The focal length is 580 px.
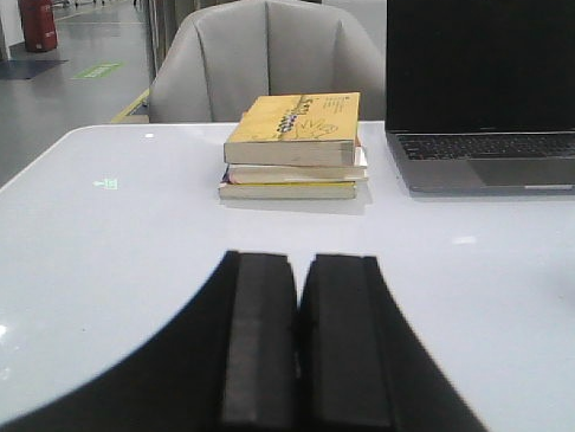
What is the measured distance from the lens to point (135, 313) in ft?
1.50

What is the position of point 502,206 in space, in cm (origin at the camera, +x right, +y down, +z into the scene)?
(23.0, -1.0, 61.9)

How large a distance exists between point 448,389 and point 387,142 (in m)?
0.74

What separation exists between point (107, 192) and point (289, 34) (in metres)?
0.63

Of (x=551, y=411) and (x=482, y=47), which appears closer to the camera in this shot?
(x=551, y=411)

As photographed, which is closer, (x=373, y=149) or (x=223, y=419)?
(x=223, y=419)

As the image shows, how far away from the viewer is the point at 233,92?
115.7 centimetres

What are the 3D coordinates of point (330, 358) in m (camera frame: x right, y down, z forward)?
(0.006, 0.020, 0.085)

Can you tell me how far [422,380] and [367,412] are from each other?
1.0cm

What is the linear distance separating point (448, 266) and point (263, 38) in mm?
804

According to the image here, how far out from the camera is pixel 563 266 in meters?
0.51

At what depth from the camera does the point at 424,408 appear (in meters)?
0.08

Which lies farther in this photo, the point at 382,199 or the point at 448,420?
the point at 382,199

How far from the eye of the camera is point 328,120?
687mm

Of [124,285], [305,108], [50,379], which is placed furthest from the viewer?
[305,108]

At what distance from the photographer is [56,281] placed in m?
0.50

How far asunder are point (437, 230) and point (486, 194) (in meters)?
0.11

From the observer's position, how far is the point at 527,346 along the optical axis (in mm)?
413

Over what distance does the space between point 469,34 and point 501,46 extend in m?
0.05

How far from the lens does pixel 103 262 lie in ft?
1.75

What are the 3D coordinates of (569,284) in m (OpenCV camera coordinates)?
(0.231, 0.056, 0.480)

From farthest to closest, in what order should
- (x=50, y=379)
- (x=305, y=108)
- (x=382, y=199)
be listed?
(x=305, y=108)
(x=382, y=199)
(x=50, y=379)

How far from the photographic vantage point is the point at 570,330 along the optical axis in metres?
0.43
